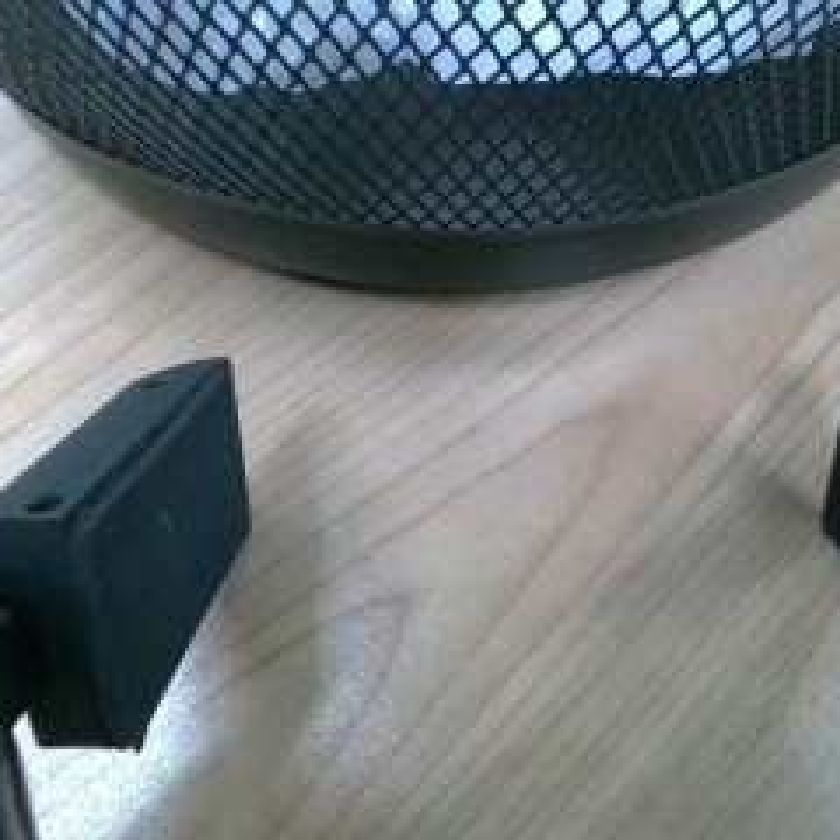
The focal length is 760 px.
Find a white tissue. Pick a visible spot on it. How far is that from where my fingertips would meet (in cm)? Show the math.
Where the fingertips would meet: at (558, 434), depth ≈ 11.2 cm
White tissue: at (600, 47), depth ≈ 10.4 cm
Forward = object depth - fingertip depth = 10.4 - 11.2 = -0.8 cm
Right of the fingertips ≈ 0.5 cm
Down from the fingertips ≈ -5.3 cm
Total distance = sqrt(forward^2 + right^2 + down^2) = sqrt((-0.8)^2 + 0.5^2 + (-5.3)^2) = 5.4 cm
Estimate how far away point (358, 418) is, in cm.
14.5
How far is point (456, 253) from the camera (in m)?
0.133
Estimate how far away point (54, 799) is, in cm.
11.6
